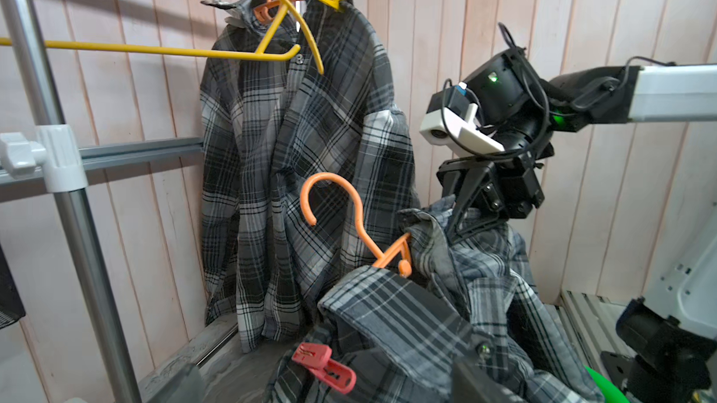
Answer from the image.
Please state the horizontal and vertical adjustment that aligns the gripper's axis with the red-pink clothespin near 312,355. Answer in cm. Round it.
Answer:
The gripper should go 1cm left and 9cm down.
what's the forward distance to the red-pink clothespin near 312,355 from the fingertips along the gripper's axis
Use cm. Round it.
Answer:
Looks like 8cm.
